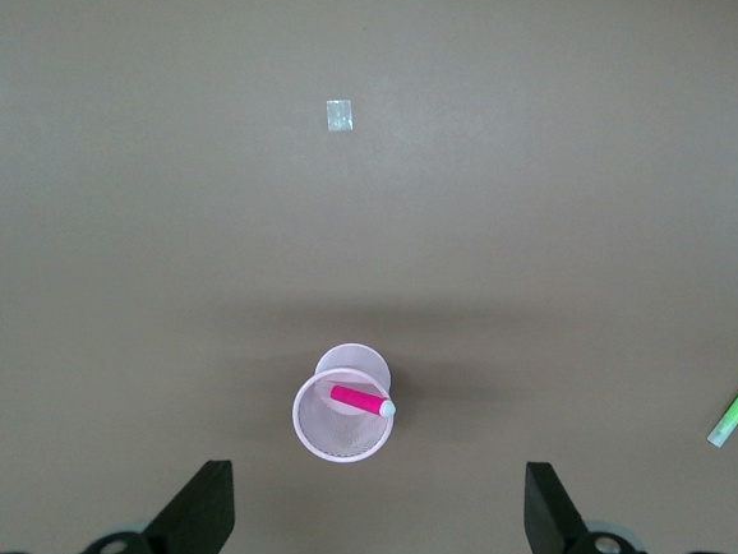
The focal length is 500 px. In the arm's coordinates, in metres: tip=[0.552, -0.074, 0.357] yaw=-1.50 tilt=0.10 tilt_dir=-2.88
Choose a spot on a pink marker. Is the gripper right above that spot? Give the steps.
Pink marker: pixel (378, 405)
Spot straight below the gripper: (396, 279)
Gap right in the picture ≈ -0.016 m
Gap up in the picture ≈ -0.090 m
Picture right, in the arm's axes = (cos(yaw), sin(yaw)) = (cos(-1.50), sin(-1.50)) = (0.071, -0.997)
Picture up, in the arm's axes = (-sin(yaw), cos(yaw)) = (0.997, 0.071)
Move = gap right × picture right + gap up × picture up = -0.016 × (0.071, -0.997) + (-0.090) × (0.997, 0.071) = (-0.091, 0.010) m
Target = tip + move = (0.552, -0.074) + (-0.091, 0.010) = (0.461, -0.064) m
Length of the move = √((-0.091)² + 0.010²) = 0.092 m
Lined up (within 0.02 m)? 0.092 ≥ 0.02, so no
